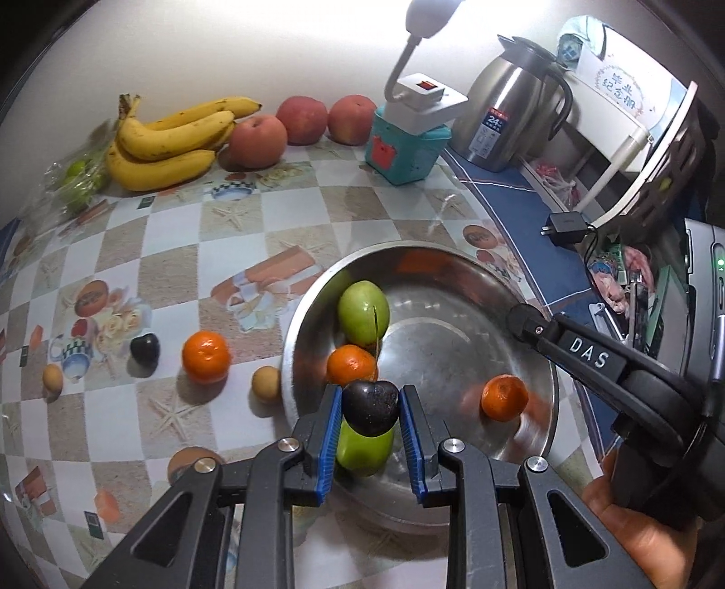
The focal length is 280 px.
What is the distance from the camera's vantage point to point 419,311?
249 mm

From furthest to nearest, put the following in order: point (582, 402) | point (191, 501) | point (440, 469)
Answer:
point (582, 402) > point (440, 469) > point (191, 501)

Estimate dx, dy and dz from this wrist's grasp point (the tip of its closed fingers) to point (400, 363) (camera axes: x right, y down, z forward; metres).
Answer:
(0.028, 0.001, 0.092)

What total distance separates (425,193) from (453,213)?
0.046 meters

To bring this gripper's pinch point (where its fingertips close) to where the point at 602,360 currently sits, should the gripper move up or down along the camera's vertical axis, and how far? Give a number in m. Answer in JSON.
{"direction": "up", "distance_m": 0.020}

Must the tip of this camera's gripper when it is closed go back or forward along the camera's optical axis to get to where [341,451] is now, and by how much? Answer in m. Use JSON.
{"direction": "forward", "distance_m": 0.027}

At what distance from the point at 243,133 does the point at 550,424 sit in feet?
1.413

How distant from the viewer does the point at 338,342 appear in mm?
218

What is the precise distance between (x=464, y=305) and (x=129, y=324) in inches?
12.38

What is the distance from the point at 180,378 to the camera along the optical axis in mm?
176

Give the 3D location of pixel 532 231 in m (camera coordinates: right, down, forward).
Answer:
(0.258, -0.137, 0.364)

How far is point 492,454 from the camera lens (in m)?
0.202

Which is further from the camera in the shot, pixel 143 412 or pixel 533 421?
pixel 533 421

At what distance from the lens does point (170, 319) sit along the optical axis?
191 mm

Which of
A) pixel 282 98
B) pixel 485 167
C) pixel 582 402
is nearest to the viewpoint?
pixel 582 402

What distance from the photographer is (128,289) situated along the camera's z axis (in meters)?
0.189

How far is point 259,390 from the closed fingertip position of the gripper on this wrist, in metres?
0.083

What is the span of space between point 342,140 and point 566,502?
434 millimetres

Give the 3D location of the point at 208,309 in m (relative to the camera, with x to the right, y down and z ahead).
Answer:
(-0.131, -0.008, 0.203)

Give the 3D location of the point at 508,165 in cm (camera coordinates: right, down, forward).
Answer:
(29.8, -32.4, 46.5)

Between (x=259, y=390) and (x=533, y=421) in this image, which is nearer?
(x=259, y=390)

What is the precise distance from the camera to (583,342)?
3.31 inches

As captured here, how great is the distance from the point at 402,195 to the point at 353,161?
8.6 cm

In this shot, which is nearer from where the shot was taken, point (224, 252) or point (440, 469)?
point (440, 469)

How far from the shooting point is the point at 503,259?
0.309 metres

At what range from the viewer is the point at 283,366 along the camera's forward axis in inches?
6.66

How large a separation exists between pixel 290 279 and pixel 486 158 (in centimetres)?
41.3
